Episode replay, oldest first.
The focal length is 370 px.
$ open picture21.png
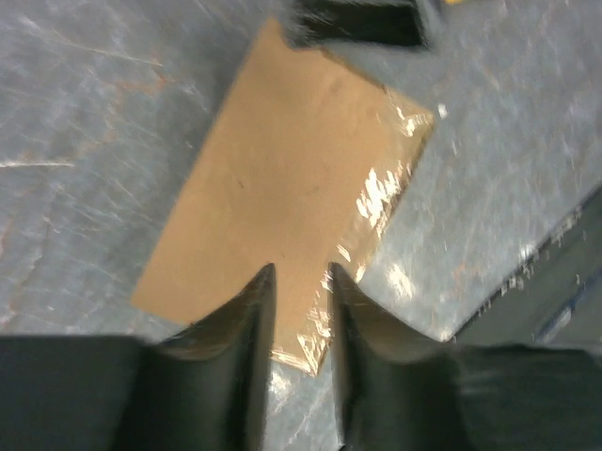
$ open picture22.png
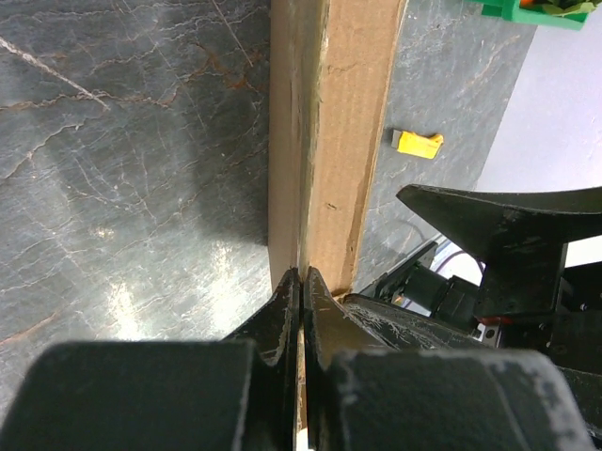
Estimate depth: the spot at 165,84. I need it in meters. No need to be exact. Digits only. 0.19
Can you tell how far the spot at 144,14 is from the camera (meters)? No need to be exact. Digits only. 0.17
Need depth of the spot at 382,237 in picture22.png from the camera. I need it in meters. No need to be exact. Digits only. 0.50
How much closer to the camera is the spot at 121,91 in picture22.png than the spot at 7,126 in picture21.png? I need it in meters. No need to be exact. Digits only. 0.06
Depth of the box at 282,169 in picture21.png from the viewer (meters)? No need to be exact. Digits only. 0.24
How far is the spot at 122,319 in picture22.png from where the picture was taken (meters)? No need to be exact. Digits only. 0.23
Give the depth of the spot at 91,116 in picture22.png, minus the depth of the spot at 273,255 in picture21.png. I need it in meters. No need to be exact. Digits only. -0.07
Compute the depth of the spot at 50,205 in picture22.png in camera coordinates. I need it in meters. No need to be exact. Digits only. 0.17
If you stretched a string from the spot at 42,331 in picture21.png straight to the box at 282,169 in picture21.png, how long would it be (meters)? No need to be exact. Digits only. 0.19
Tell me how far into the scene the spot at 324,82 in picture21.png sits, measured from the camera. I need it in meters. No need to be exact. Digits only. 0.24
